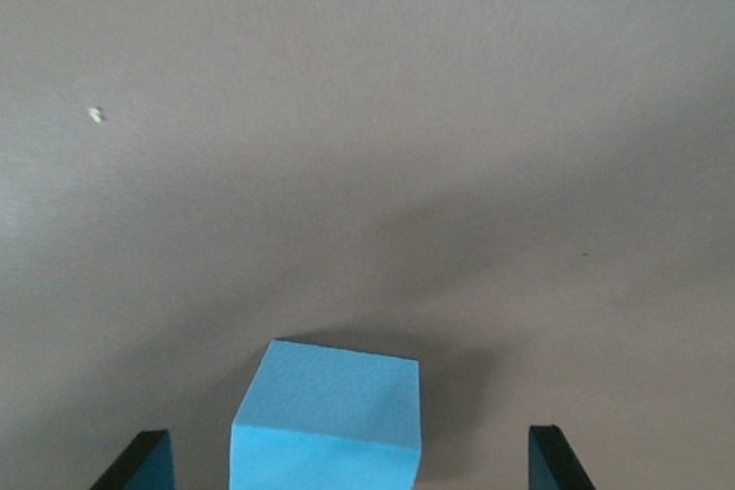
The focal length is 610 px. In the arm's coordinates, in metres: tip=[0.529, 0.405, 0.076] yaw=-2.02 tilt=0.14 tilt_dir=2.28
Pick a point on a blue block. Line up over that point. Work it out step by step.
Blue block: at (321, 473)
Where the gripper would land: (372, 325)
Gap right in the image ≈ -0.012 m
Gap up in the image ≈ -0.022 m
Image right, in the arm's axes = (cos(yaw), sin(yaw)) = (cos(-2.02), sin(-2.02)) = (-0.434, -0.901)
Image up, in the arm's axes = (-sin(yaw), cos(yaw)) = (0.901, -0.434)
Move = gap right × image right + gap up × image up = -0.012 × (-0.434, -0.901) + (-0.022) × (0.901, -0.434) = (-0.015, 0.020) m
Target = tip + move = (0.529, 0.405) + (-0.015, 0.020) = (0.514, 0.425) m
Distance to move = √((-0.015)² + 0.020²) = 0.025 m
Lined up to begin with (within 0.02 m)? 0.025 ≥ 0.02, so no
